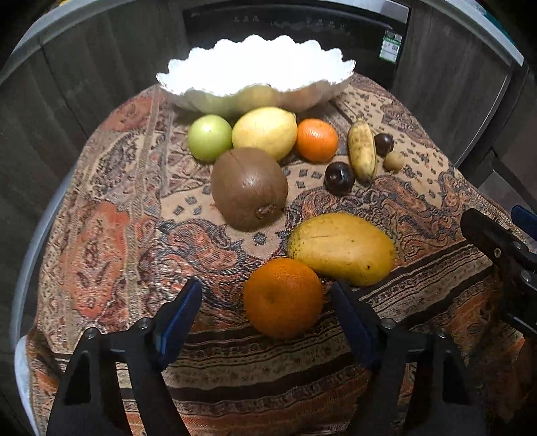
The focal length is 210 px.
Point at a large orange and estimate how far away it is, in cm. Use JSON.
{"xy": [284, 296], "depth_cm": 10.4}
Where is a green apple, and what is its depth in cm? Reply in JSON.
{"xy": [210, 136], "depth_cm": 17.5}
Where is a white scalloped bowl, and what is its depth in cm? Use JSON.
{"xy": [254, 73], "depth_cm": 29.3}
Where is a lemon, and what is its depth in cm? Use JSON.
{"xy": [264, 131], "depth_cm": 15.8}
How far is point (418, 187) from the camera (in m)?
0.18
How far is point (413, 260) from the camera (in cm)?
14.2
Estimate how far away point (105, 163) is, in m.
0.21
